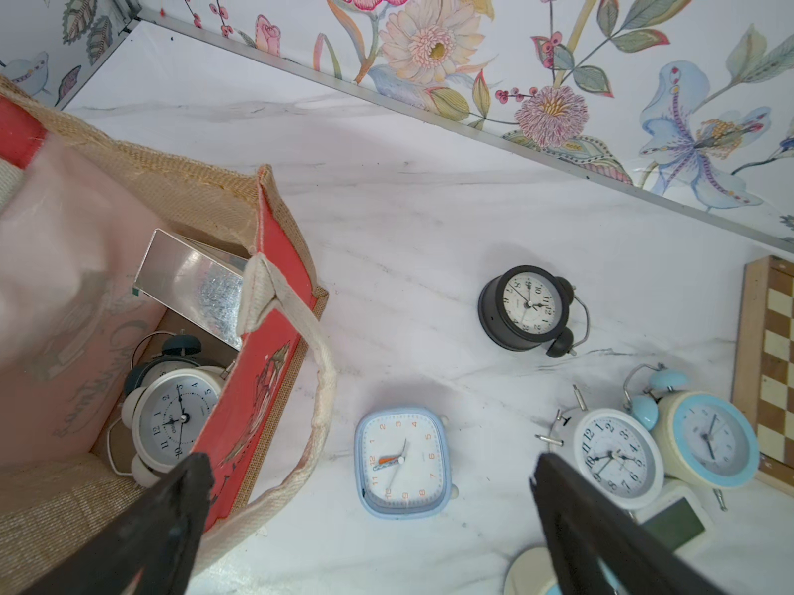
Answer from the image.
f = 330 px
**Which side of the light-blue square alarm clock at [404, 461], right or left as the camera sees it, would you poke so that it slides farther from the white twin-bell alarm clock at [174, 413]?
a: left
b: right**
a

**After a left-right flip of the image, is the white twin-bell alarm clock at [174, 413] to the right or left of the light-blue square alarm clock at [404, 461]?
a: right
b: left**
a

